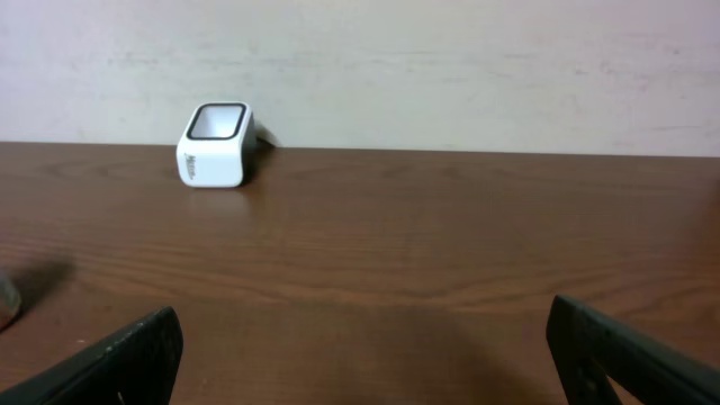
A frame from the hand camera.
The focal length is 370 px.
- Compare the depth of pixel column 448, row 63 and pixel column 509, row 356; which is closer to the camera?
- The nearer one is pixel column 509, row 356.
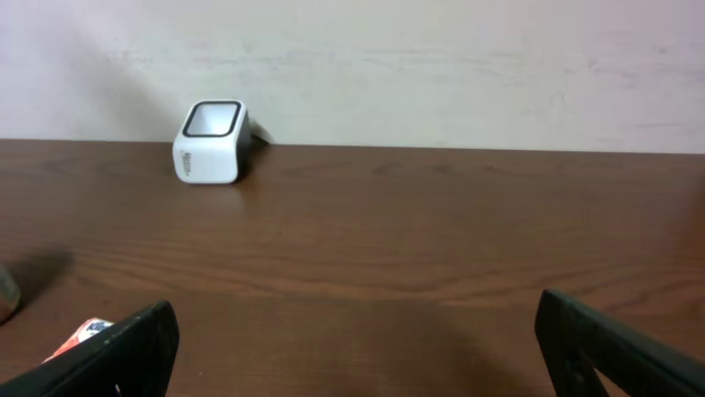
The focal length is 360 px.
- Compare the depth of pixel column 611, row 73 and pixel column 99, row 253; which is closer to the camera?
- The nearer one is pixel column 99, row 253.
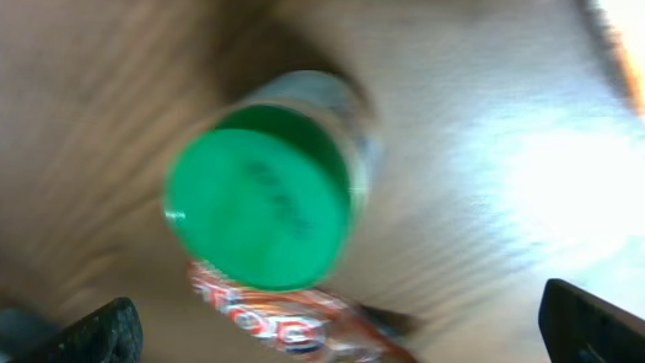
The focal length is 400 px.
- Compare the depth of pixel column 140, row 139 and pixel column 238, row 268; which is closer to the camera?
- The nearer one is pixel column 238, row 268.
